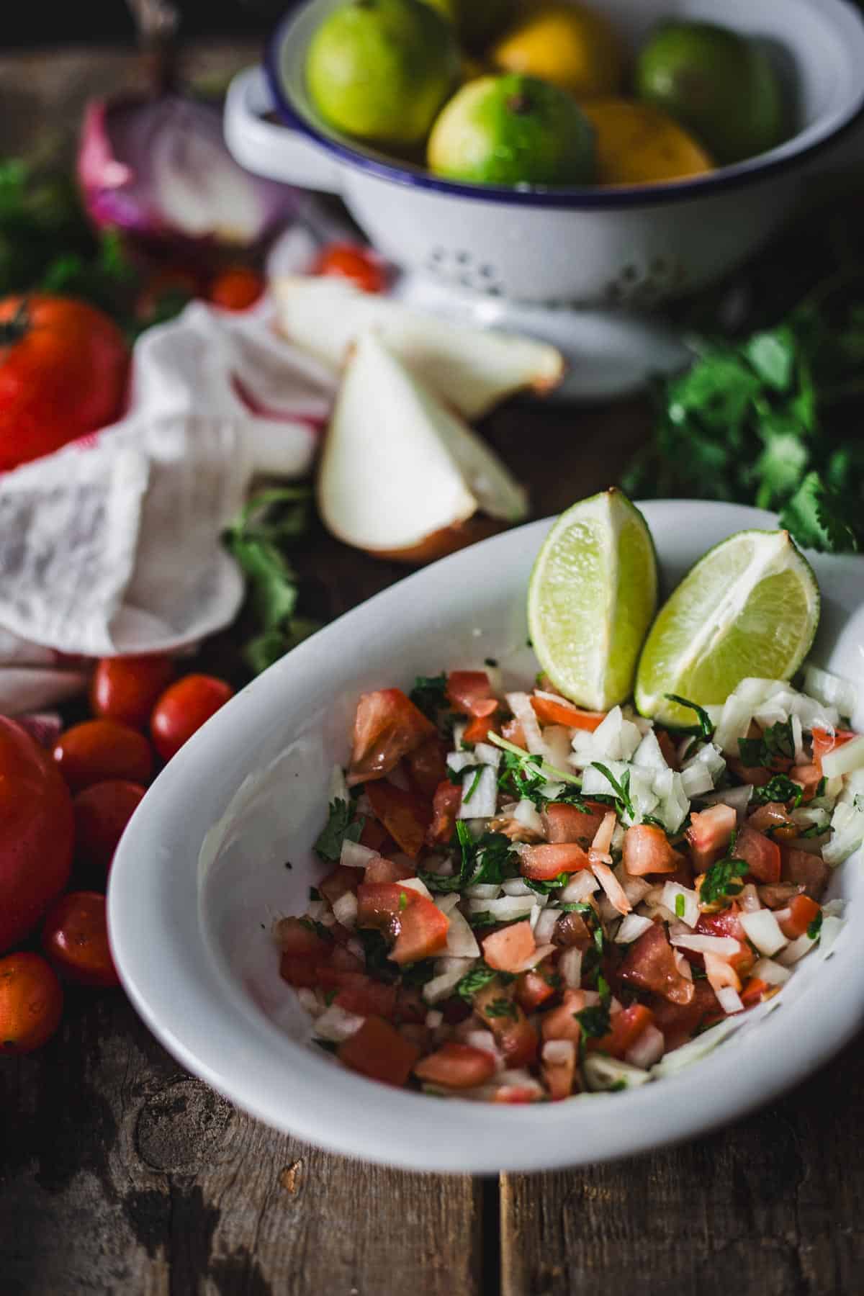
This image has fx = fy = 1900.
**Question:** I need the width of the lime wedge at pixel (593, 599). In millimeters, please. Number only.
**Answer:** 33

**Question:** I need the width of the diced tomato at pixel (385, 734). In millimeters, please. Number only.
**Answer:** 17

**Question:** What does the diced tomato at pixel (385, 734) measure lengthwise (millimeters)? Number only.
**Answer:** 27

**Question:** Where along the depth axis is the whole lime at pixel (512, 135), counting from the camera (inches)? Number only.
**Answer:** 22.7

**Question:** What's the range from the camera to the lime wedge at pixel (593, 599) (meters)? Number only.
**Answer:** 0.495

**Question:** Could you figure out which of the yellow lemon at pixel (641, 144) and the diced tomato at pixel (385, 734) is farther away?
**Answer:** yellow lemon

